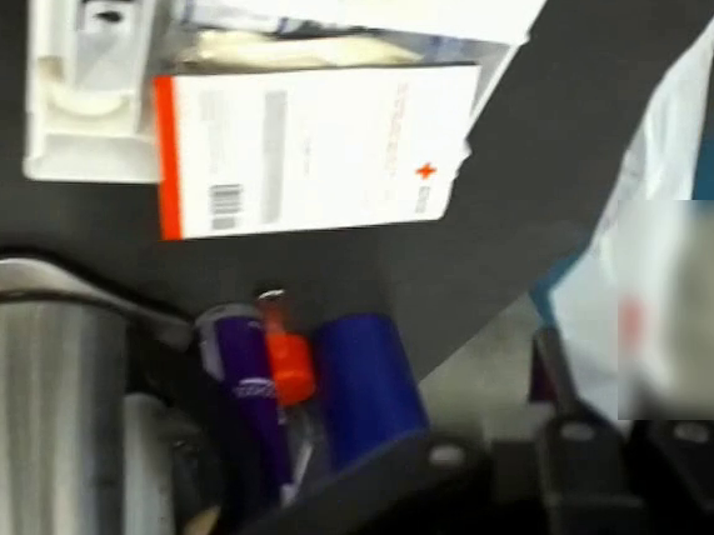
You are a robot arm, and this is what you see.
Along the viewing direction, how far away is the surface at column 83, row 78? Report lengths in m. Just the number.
0.378
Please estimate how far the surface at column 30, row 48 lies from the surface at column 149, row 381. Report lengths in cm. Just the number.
23.6
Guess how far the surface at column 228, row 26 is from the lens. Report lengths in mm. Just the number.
375
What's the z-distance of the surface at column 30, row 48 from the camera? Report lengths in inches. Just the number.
14.5
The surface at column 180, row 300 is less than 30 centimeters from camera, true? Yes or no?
No
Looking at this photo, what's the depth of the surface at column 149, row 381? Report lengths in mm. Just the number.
547
